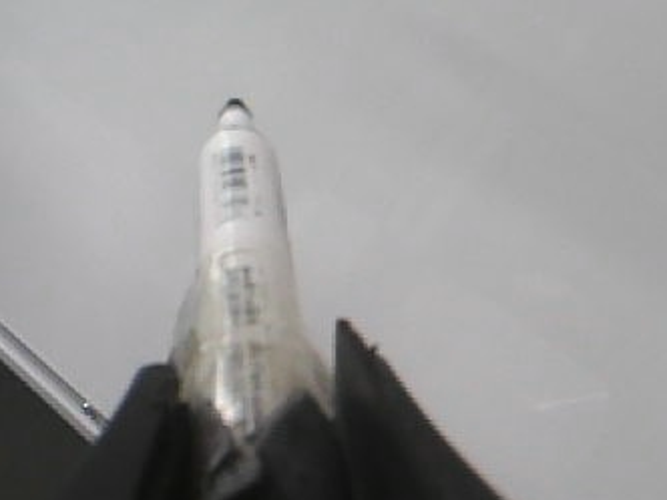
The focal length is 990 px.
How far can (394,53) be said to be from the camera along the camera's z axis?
31.5 cm

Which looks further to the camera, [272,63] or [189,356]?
[272,63]

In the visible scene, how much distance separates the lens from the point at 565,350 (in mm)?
317

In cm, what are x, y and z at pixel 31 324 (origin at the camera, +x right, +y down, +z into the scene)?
(-14.0, 3.5, 45.3)

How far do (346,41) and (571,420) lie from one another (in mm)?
140

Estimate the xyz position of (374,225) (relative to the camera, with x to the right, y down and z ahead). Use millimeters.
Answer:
(14, -8, 339)

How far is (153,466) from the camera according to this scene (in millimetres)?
87

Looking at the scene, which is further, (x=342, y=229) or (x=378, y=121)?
(x=342, y=229)

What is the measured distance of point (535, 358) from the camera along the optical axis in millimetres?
324

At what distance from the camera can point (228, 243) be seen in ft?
0.468

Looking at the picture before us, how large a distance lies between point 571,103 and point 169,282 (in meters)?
0.181

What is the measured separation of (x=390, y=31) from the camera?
0.313 m

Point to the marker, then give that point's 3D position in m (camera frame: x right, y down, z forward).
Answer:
(238, 241), at (-0.014, -0.001, 0.143)

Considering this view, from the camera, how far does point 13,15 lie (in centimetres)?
39.6

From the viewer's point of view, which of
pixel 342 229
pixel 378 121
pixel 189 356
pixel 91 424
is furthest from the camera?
pixel 91 424

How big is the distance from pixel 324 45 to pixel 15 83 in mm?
156

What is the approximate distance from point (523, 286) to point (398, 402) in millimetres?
226

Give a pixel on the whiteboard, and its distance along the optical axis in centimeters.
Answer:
(519, 11), 29.0 centimeters

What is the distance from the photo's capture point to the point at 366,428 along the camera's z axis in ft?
0.309
